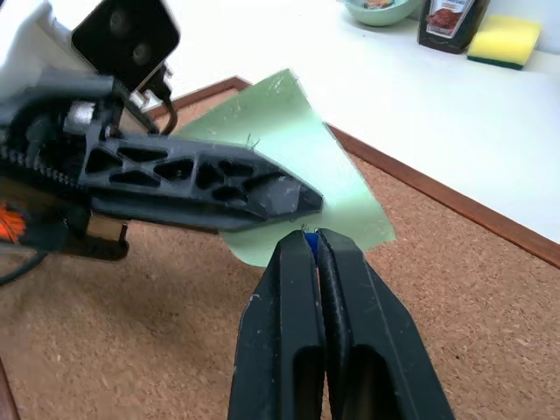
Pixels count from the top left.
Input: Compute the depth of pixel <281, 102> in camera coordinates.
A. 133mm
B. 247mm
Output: A
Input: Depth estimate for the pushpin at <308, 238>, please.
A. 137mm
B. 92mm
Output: B
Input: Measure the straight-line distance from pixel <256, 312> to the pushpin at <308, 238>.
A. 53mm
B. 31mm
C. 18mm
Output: B
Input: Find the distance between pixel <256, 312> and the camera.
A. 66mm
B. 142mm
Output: A
